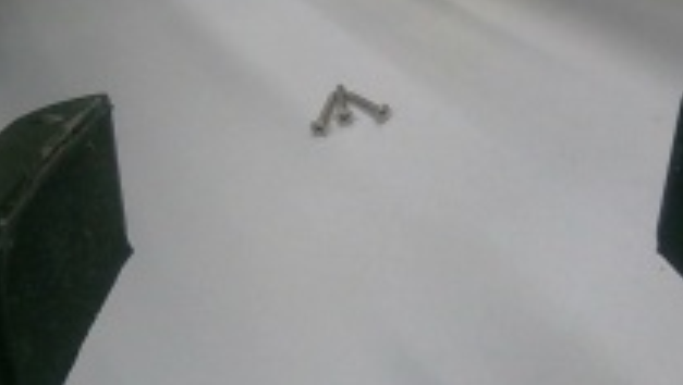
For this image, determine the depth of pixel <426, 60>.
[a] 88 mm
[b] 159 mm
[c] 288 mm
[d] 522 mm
c

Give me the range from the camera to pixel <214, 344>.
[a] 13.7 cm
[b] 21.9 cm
b

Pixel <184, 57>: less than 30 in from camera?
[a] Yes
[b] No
a

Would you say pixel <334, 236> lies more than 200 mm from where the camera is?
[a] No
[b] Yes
b

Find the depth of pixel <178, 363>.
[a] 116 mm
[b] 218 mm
b

